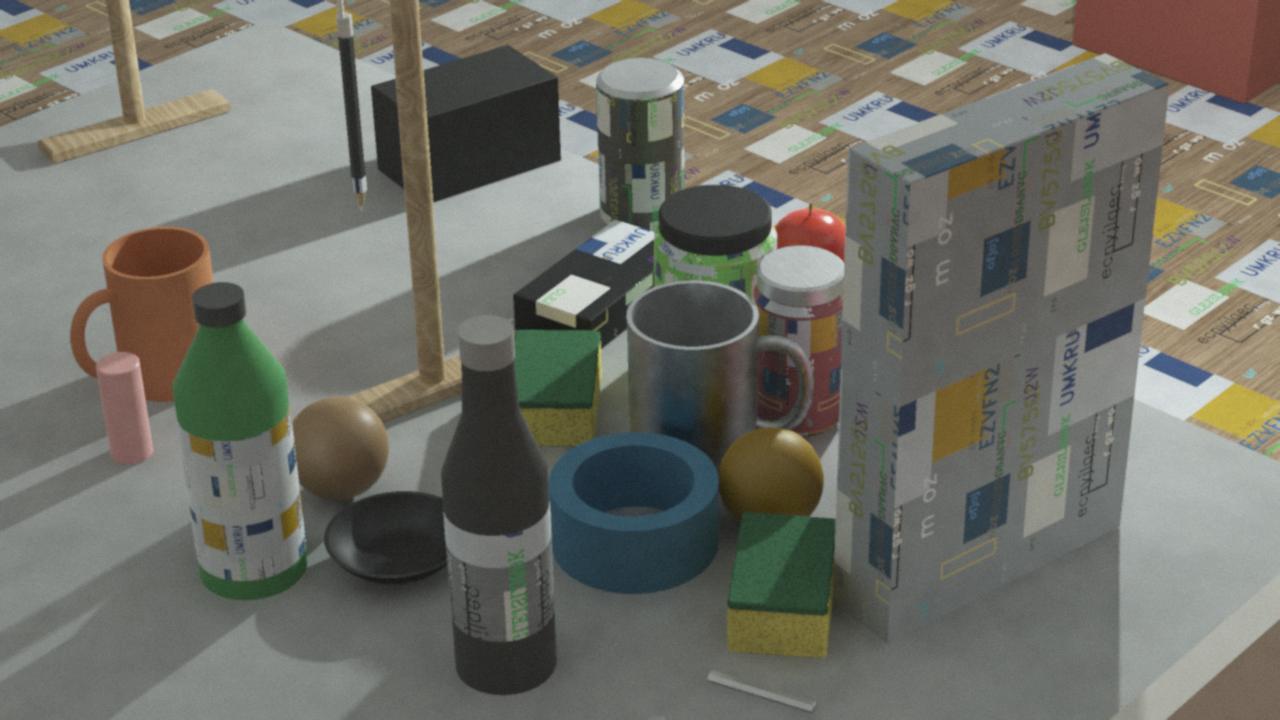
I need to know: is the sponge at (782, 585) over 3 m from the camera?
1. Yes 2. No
2

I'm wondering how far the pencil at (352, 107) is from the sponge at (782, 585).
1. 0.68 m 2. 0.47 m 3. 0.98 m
2

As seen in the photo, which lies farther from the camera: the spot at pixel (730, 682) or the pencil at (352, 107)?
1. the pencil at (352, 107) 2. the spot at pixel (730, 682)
1

